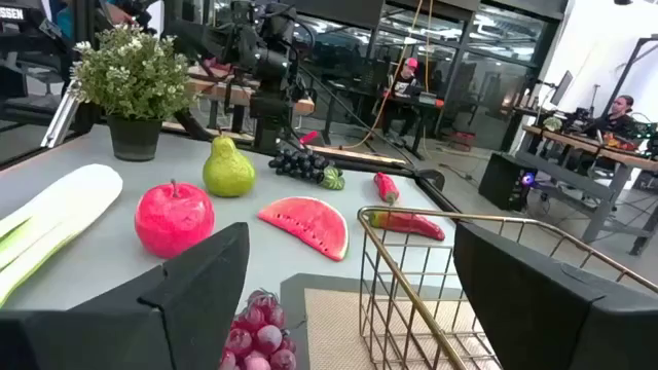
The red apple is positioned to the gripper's left.
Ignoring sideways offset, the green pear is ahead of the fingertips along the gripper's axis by 37.9cm.
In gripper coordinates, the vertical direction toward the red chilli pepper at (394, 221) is down.
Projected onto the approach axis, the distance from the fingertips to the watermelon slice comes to 32.8cm.
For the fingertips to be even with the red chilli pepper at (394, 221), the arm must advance 37.6cm.
